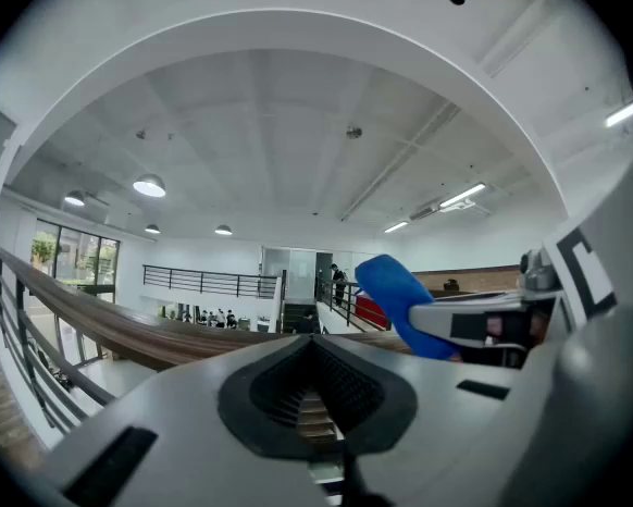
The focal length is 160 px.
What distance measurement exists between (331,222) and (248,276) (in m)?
3.878

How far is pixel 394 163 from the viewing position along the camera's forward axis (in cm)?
293.6

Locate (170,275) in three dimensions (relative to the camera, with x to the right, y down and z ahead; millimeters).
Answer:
(-5927, 914, 5270)

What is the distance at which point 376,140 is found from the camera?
2.658 meters

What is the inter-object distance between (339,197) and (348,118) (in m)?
2.880

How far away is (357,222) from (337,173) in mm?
3209

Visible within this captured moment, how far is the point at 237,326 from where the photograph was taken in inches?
323.41

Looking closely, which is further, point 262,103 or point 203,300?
point 203,300

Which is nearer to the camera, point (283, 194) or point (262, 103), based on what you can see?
point (262, 103)

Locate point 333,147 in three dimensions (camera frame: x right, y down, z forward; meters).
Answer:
(0.355, -2.154, 2.991)

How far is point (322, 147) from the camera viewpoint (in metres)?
3.022

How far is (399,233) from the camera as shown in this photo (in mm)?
6972

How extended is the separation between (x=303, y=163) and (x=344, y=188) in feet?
4.878

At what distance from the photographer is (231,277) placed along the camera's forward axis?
585.8 cm

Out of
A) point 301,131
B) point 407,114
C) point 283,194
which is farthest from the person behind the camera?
point 283,194

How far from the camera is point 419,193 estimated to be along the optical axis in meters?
3.965

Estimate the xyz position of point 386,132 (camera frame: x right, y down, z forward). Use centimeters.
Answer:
(125.7, -214.5, 240.6)

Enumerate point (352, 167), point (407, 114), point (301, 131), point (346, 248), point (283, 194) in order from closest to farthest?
point (407, 114) < point (301, 131) < point (352, 167) < point (283, 194) < point (346, 248)

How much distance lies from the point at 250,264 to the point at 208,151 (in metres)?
4.278

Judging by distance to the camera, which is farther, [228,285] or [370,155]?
[228,285]

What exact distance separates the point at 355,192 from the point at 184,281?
712.7 centimetres

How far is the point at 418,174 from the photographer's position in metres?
3.237

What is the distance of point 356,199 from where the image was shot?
508.6 centimetres
